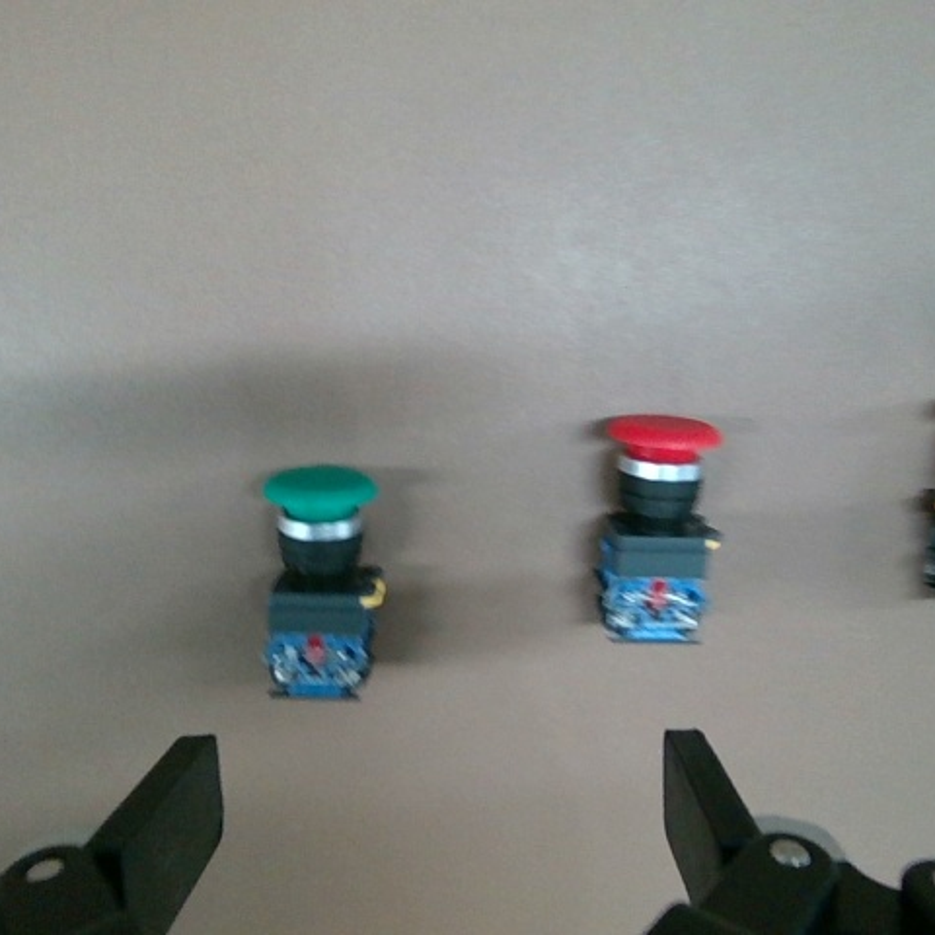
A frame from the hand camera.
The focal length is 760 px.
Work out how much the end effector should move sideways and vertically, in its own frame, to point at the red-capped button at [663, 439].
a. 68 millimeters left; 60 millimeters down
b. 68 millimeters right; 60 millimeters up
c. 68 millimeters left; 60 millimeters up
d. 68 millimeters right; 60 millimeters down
b.

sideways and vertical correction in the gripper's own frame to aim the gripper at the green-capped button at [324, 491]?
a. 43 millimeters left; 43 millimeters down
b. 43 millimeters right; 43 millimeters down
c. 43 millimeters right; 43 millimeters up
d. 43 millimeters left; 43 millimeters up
d.

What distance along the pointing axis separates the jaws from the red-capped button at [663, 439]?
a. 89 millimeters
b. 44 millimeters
a.

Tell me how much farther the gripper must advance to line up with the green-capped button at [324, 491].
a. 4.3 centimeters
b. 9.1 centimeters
b.

